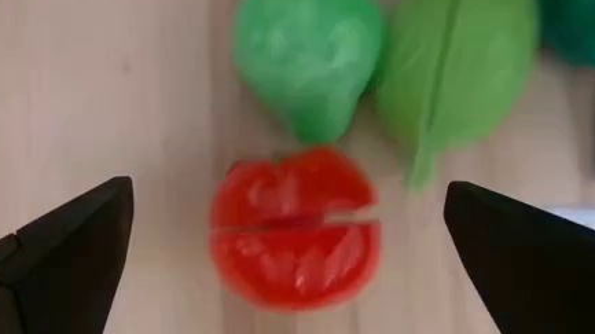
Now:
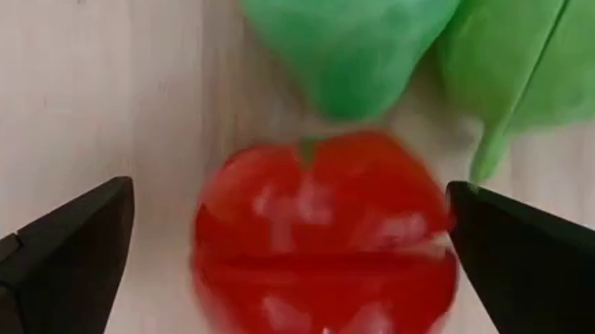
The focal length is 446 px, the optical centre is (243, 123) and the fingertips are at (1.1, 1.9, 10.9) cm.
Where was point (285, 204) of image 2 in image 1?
[269, 195]
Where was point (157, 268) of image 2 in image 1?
[189, 249]
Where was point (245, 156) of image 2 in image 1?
[240, 165]
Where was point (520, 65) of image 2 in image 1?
[419, 108]
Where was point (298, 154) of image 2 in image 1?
[275, 162]
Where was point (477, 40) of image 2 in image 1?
[392, 91]
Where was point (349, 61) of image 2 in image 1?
[308, 104]
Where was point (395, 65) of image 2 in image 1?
[337, 106]
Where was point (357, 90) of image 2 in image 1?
[316, 123]
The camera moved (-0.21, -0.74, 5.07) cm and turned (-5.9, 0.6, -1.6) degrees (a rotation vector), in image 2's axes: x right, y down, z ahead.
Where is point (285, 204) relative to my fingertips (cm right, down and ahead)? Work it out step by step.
Match in image 1: (269, 195)
Lens distortion: small
Without the rotation = (269, 195) rotated by (5.9, -0.6, 1.6) degrees = (263, 149)
Parallax in y = 149 - 204 = -55 px
Pixels from centre = 149 - 123 = 26 px
Depth = (focal length * move down - pixels from centre * move ahead) / parallax = (446 * (-0.74) - 26 * 5.07) / (-55) = (-330.04 - 131.82) / (-55) = -461.86 / (-55) = 8.4 cm
Right of the camera = (x - centre x) * depth / focal length = (285 - 243) * 8.4 / 446 = 0.8 cm
Down from the camera = (y - centre y) * depth / focal length = (204 - 123) * 8.4 / 446 = 1.5 cm
From the fingertips = (right, down, depth) - fingertips = (0.8, 1.5, 8.4) - (1.1, 1.9, 10.9) = (-0.3, -0.4, -2.5) cm
Is that point where the fingertips would close? maybe
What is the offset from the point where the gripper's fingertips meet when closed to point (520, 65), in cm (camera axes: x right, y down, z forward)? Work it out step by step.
Match in image 1: (419, 108)
Lens distortion: small
Without the rotation = (419, 108) rotated by (5.9, -0.6, 1.6) degrees = (416, 67)
Parallax in x = 416 - 520 = -104 px
Pixels from centre = 416 - 243 = 173 px
Depth = (focal length * move right - pixels from centre * move ahead) / parallax = (446 * (-0.21) - 173 * 5.07) / (-104) = (-93.66 - 877.11) / (-104) = -970.77 / (-104) = 9.3 cm
Right of the camera = (x - centre x) * depth / focal length = (520 - 243) * 9.3 / 446 = 5.8 cm
Down from the camera = (y - centre y) * depth / focal length = (65 - 123) * 9.3 / 446 = -1.2 cm
From the fingertips = (right, down, depth) - fingertips = (5.8, -1.2, 9.3) - (1.1, 1.9, 10.9) = (4.7, -3.1, -1.6) cm
Is that point where the fingertips would close? no
